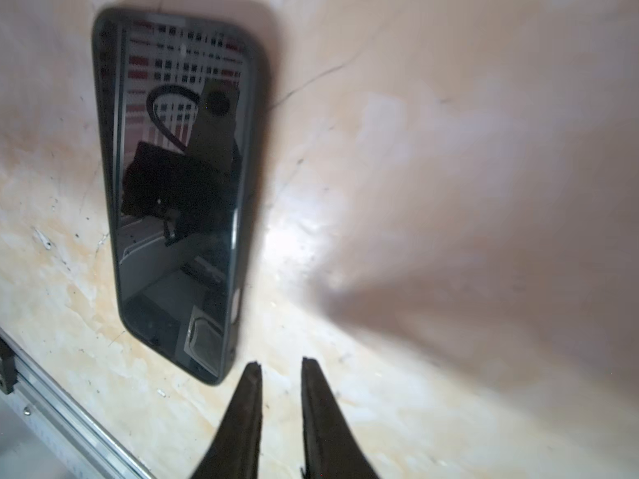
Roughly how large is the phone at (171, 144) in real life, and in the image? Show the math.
True size ≈ 14.7 cm
Opposite edges: (154, 350), (183, 16)
Size in pixels = √((183 - 154)² + (350 - 16)²) = 335 px
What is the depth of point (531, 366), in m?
0.085
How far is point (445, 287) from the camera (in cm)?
8.8
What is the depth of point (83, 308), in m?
0.195
